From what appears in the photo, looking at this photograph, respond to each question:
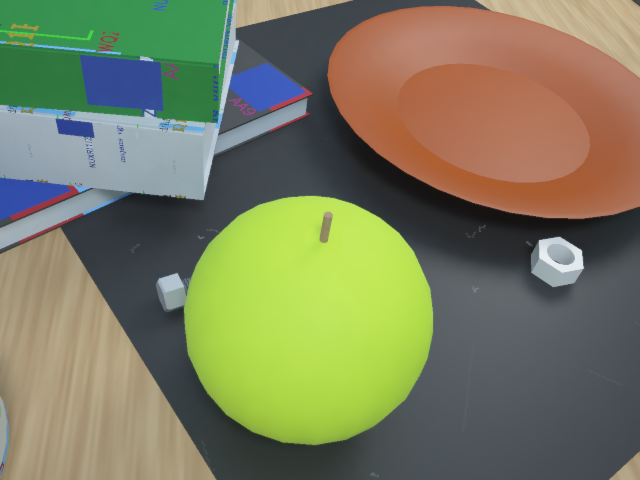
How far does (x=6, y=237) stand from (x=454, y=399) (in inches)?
7.32

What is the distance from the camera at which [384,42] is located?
15.12 inches

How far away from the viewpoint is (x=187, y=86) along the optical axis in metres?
0.241

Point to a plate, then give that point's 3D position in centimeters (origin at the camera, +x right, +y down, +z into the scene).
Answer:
(494, 109), at (9.9, -7.4, 36.8)

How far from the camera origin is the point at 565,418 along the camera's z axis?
0.240 m

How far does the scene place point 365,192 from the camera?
1.023ft

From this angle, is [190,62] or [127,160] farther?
[127,160]

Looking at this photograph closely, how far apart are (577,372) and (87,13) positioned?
23.6 cm

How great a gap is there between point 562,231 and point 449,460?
0.139m

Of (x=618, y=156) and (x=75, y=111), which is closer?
(x=75, y=111)

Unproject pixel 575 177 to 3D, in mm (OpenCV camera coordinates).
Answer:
(131, -32, 331)

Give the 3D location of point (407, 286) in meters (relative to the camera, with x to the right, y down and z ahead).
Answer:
(0.025, 0.013, 0.187)

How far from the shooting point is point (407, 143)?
32.8 centimetres

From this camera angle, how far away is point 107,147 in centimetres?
25.5

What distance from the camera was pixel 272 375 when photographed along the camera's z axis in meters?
0.175

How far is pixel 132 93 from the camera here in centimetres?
24.3

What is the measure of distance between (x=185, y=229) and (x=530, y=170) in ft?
0.584

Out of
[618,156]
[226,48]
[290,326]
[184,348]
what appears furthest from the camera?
[618,156]
